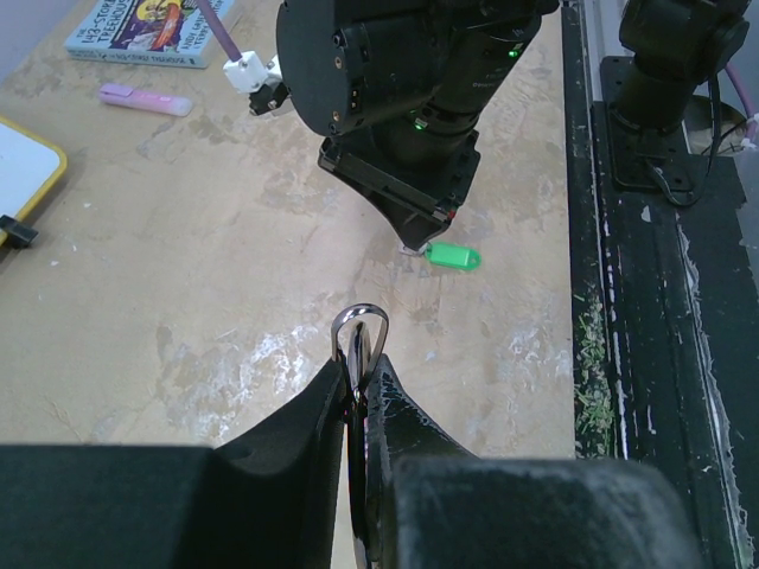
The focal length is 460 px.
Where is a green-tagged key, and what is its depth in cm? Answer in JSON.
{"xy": [441, 254], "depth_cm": 40.5}
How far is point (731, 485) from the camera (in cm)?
29.6
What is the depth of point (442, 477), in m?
0.033
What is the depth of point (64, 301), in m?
0.410
